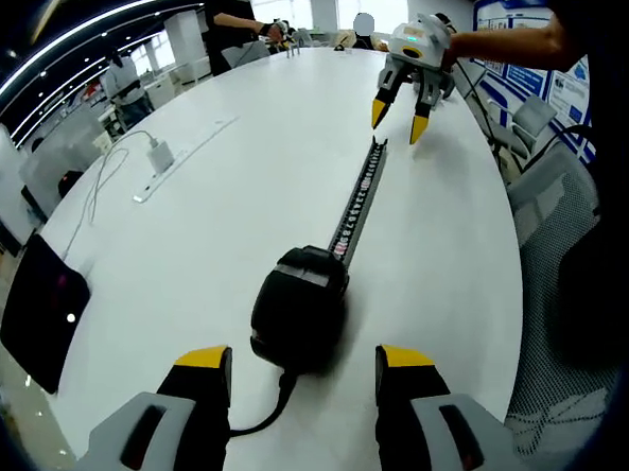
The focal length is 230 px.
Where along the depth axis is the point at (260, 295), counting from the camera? Roughly 11.9 centimeters
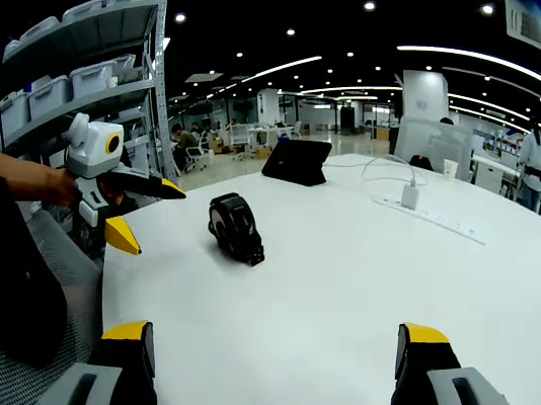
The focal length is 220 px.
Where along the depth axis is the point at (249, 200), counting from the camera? Roughly 52.1 centimeters
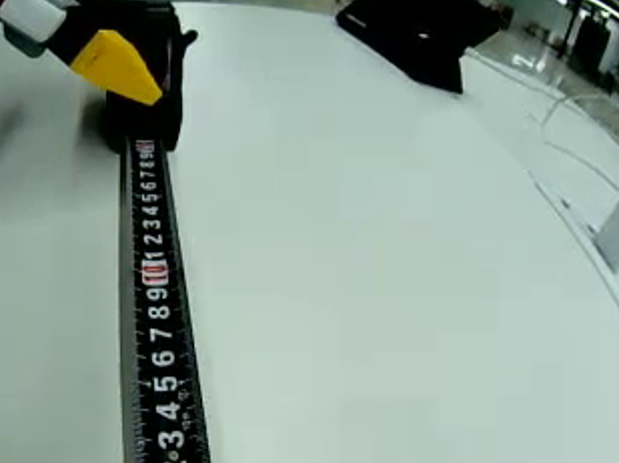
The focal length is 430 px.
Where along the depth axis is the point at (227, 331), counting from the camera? Roughly 16.5 centimeters
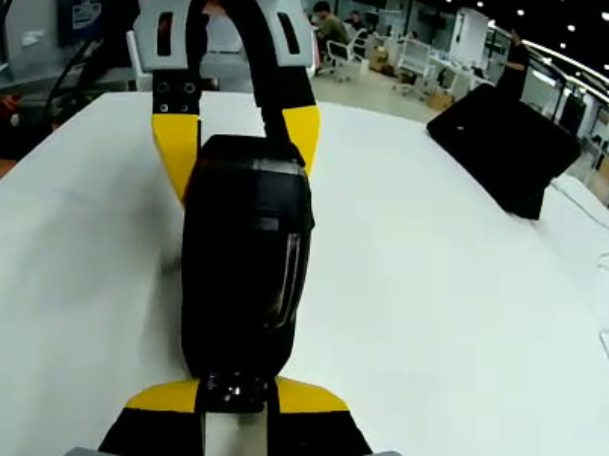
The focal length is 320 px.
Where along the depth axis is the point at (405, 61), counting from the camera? Roughly 415.6 centimeters
